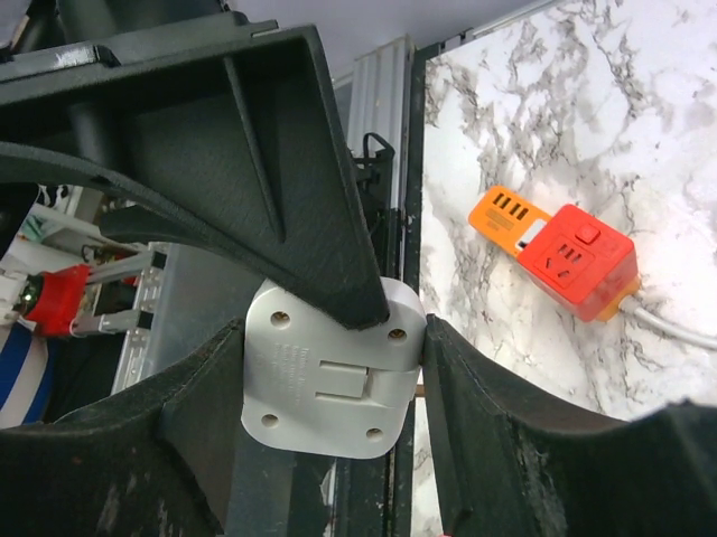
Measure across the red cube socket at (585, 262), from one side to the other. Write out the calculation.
Actual span ≈ 6.2 cm
Edges: (556, 299), (612, 229)
Span in pixels = √((612 − 556)² + (299 − 229)²) = 90 px
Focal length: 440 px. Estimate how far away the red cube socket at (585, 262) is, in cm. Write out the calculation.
Distance from the camera = focal length × actual span ÷ span in pixels = 440 × 6.2 ÷ 90 = 30.3 cm
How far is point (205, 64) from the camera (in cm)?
10.7
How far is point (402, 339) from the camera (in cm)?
13.4
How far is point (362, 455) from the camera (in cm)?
15.2
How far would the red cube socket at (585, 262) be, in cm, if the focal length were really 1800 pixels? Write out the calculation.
Distance from the camera = focal length × actual span ÷ span in pixels = 1800 × 6.2 ÷ 90 = 124.0 cm
